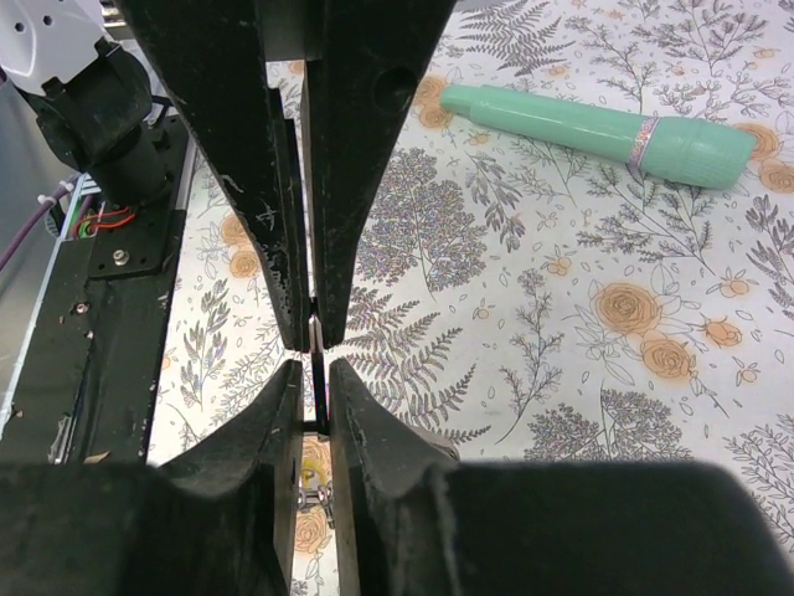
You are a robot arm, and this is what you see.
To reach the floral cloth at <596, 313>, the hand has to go right.
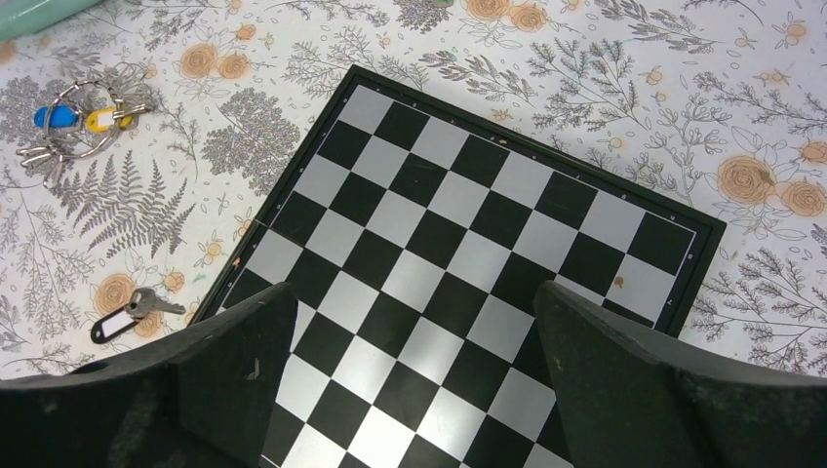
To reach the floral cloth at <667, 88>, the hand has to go right.
